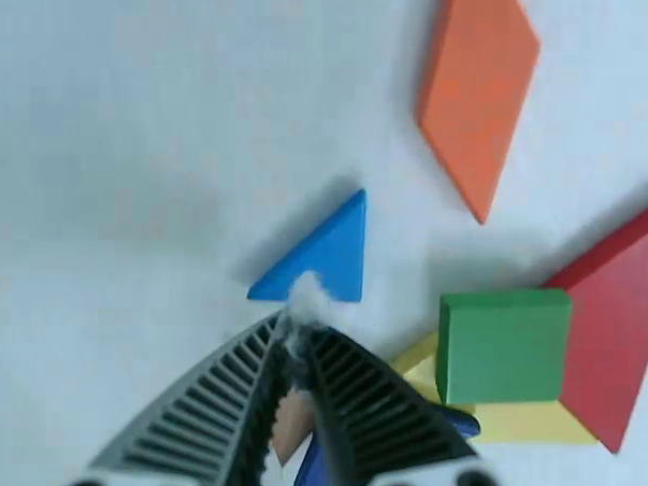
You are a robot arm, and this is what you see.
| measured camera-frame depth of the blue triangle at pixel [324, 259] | 5.4 inches |
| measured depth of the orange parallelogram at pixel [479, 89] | 4.9 inches |
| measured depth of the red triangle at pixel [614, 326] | 5.8 inches |
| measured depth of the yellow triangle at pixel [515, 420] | 6.3 inches |
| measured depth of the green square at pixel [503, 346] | 5.4 inches |
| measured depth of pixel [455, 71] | 4.8 inches |
